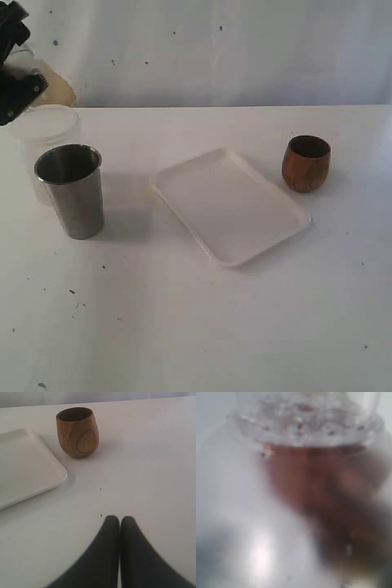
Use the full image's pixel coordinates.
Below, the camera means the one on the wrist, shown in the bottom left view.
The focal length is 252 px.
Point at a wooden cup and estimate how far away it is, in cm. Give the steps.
Location: (77, 431)
Opposite edges: (58, 436), (98, 429)
Span in pixels = √((98 - 58)² + (436 - 429)²) = 41 px
Physical span ≈ 7.8 cm
Distance from the camera = focal length × physical span / span in pixels = 252 × 7.8 / 41 = 47.9 cm
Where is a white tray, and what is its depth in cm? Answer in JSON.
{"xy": [4, 469], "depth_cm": 48.1}
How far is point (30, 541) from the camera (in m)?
0.332
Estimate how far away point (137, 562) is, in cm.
7.8
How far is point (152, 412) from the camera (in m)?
0.661
